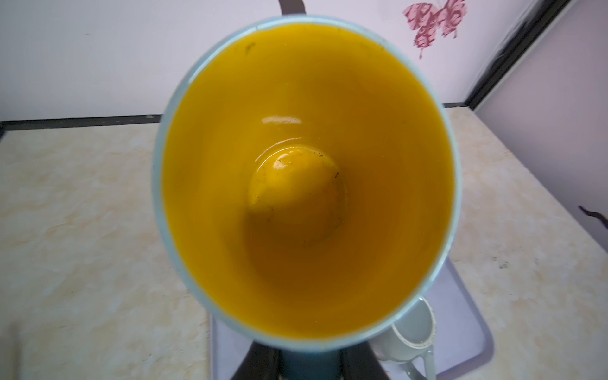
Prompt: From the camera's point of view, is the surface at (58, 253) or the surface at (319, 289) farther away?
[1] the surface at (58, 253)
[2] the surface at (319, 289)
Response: 1

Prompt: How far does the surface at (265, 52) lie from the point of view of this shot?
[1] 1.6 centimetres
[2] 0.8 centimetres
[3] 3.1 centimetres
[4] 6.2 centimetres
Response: 4

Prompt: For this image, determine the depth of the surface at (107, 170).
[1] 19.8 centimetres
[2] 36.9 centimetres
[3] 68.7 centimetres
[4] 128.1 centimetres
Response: 2

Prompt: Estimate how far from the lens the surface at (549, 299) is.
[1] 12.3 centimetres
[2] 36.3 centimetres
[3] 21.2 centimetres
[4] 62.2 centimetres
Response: 2

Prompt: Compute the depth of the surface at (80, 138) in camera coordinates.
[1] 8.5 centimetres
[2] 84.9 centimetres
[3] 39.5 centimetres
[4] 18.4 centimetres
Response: 3

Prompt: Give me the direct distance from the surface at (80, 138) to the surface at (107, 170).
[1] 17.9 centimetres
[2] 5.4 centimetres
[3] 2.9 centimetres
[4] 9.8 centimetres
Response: 4

